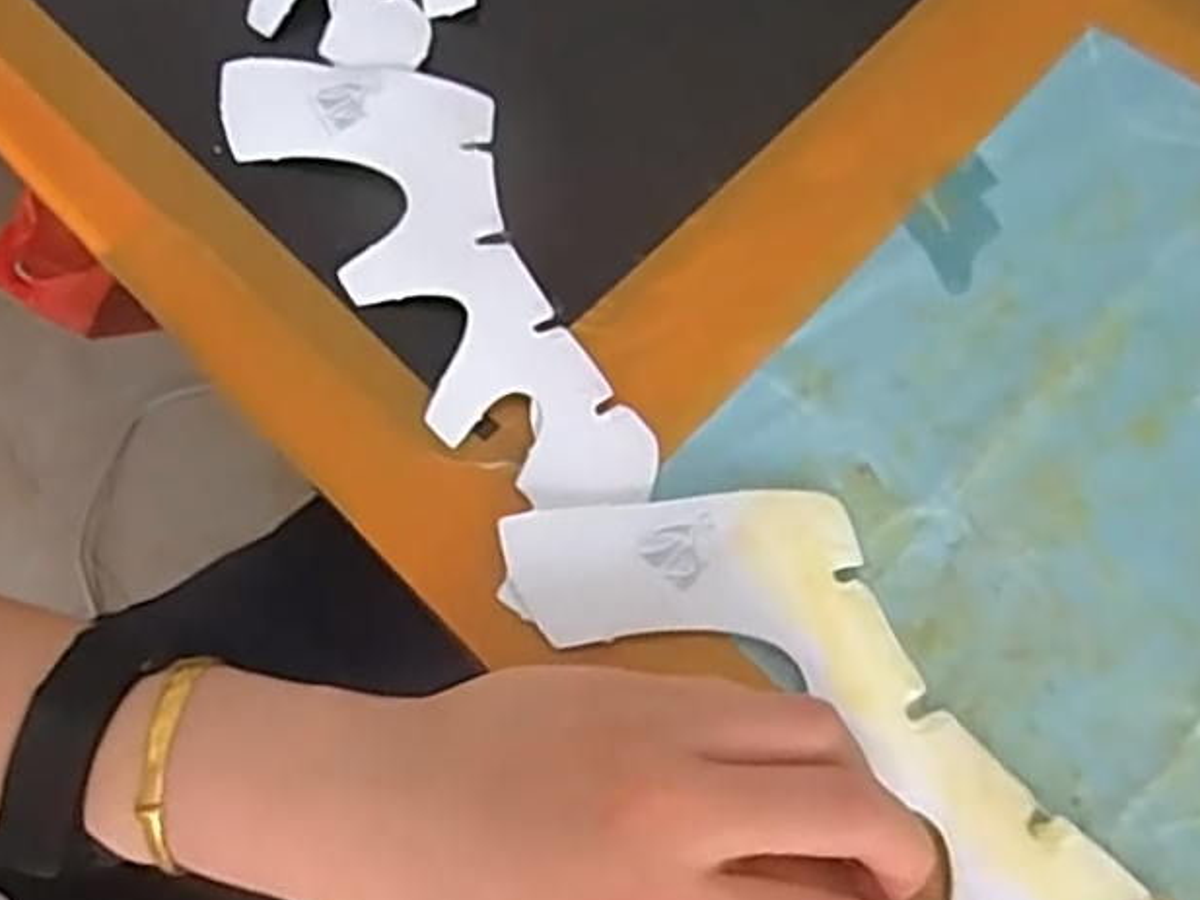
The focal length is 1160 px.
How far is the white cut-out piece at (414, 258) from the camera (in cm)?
37.4
